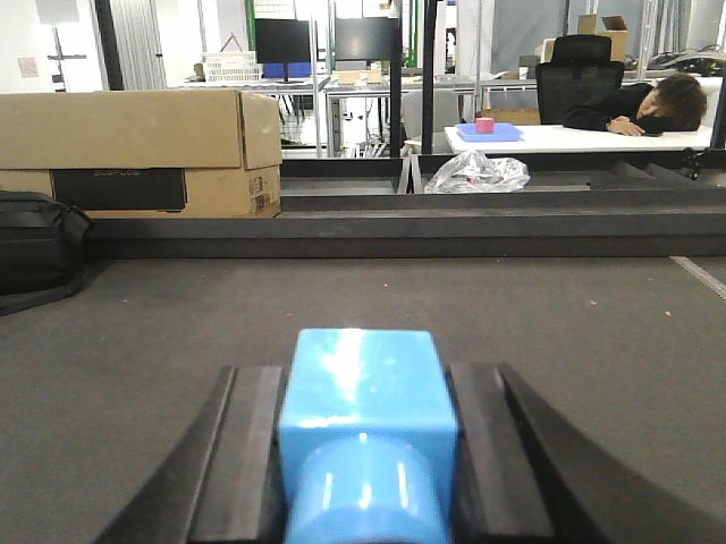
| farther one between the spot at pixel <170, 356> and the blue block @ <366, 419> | the spot at pixel <170, 356> |
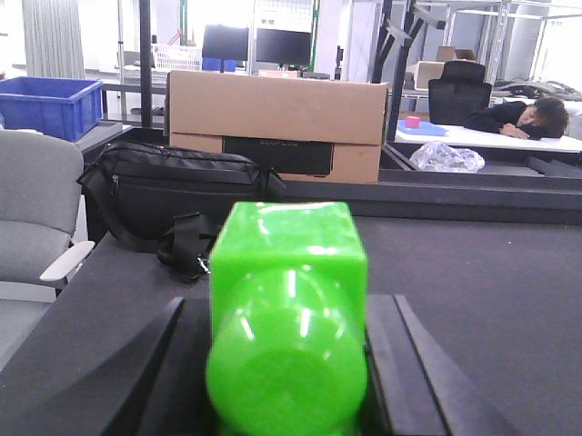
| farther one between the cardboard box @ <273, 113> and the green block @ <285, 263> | the cardboard box |
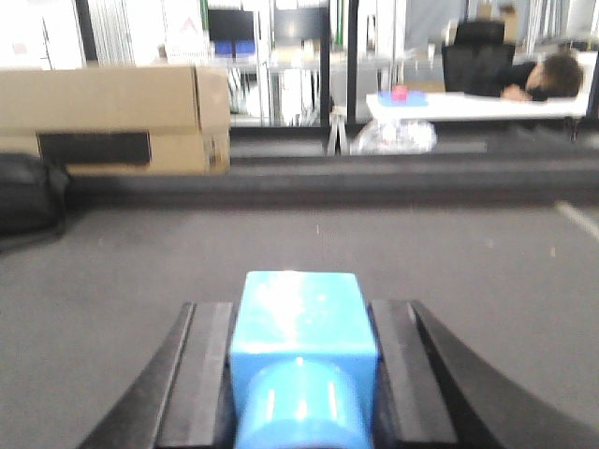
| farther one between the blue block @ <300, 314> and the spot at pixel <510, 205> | the spot at pixel <510, 205> |
